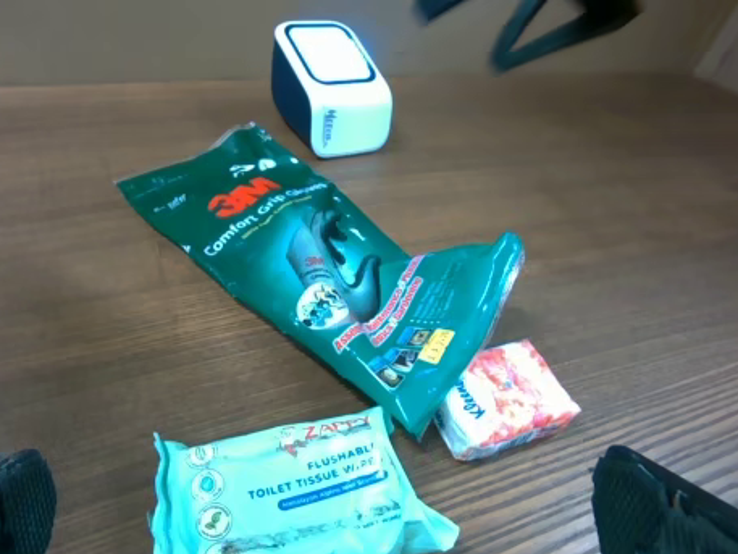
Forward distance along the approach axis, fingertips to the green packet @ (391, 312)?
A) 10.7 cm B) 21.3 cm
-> B
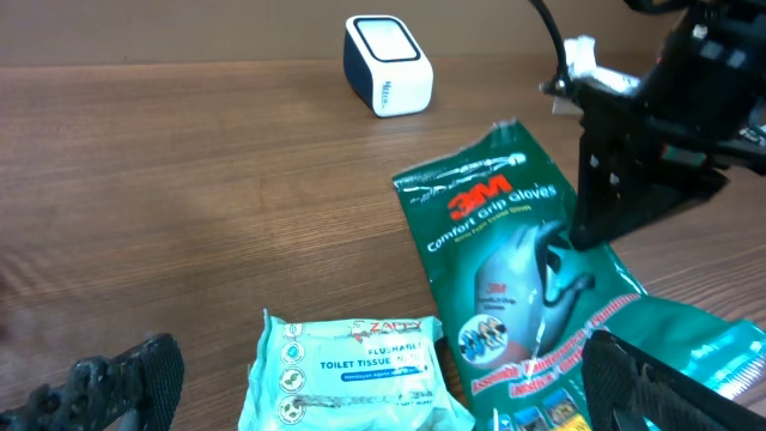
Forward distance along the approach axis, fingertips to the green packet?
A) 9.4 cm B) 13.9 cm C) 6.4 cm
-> B
